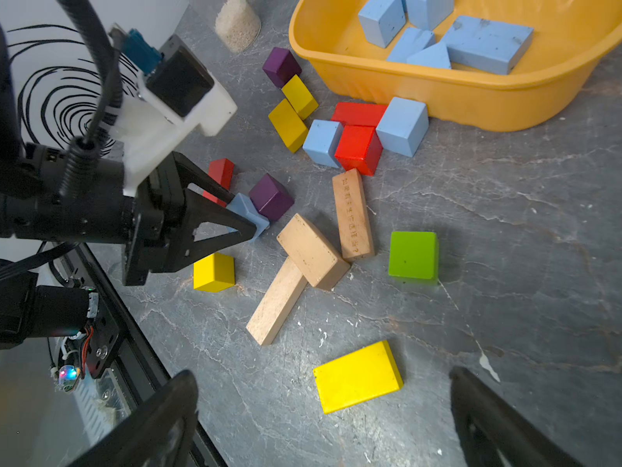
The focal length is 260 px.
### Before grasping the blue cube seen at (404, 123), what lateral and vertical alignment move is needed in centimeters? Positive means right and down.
(6.3, -6.7)

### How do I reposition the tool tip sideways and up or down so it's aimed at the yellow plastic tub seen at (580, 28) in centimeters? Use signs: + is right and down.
(18.6, -12.7)

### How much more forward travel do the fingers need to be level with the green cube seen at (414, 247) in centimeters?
9.2

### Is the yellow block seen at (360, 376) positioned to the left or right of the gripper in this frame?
right

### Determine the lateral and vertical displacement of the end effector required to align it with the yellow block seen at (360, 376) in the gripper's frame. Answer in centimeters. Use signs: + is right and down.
(2.6, 8.1)

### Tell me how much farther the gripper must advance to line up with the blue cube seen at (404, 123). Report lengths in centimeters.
15.8

